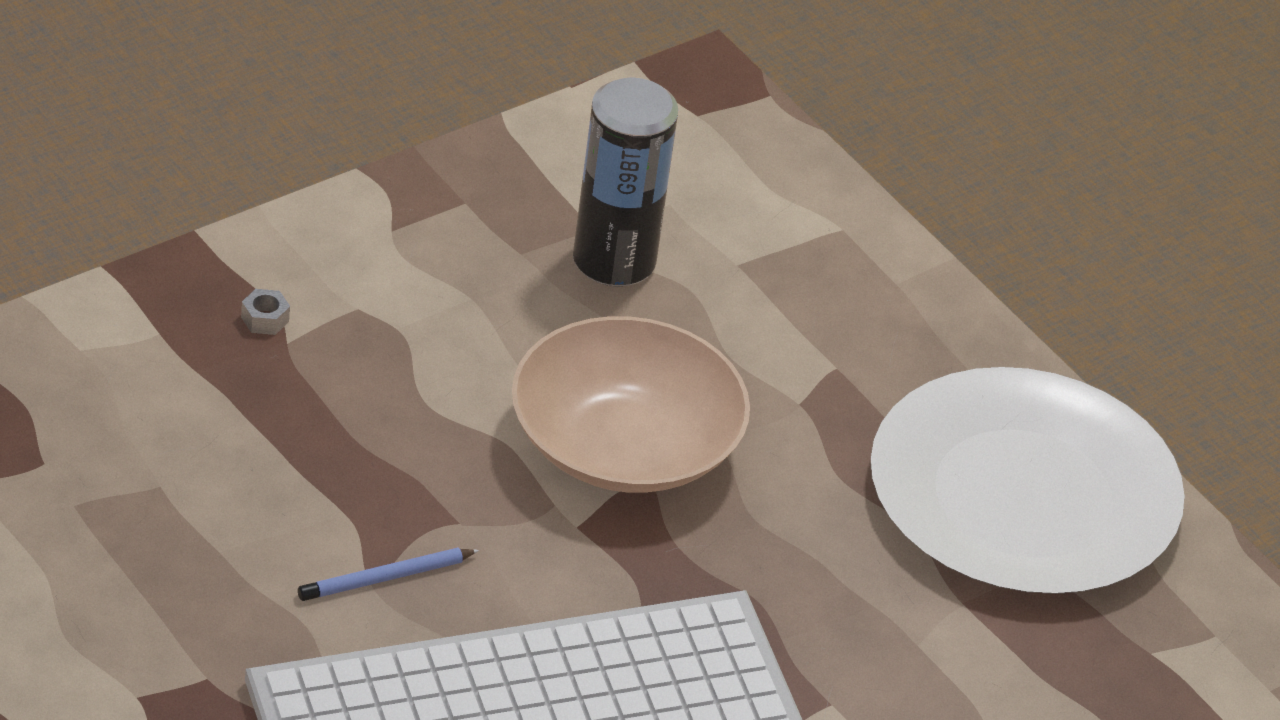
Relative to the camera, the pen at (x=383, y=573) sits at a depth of 8.8 ft.
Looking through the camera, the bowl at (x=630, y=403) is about 9.2 ft away.
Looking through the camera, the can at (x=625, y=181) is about 9.3 ft away.
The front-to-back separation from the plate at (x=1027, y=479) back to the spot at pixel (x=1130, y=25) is 5.8 ft.
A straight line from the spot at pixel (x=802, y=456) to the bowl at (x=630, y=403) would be 0.4 ft long.
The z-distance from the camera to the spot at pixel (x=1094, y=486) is 9.2 ft.
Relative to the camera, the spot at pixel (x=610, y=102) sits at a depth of 9.3 ft.
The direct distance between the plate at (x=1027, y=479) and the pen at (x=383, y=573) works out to 1.3 ft.
